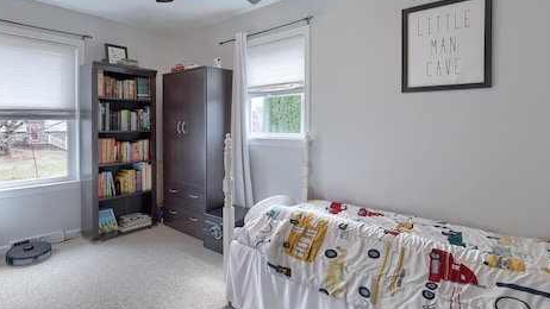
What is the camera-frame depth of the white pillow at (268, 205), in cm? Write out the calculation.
Opposite edges: (244, 219), (293, 199)
Real size across the view: about 38.4 cm
Size in the image = sqrt((293 - 244)^2 + (219 - 199)^2) = 53 px
Focal length: about 300 px
Distance from the camera = focal length * real size / size in the image = 300 * 38.4 / 53 = 217.4 cm
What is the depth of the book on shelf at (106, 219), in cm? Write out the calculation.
Opposite edges: (108, 208), (108, 233)
Real size across the view: about 27.7 cm
Size in the image = 233 - 208 = 25 px
Distance from the camera = focal length * real size / size in the image = 300 * 27.7 / 25 = 332.4 cm
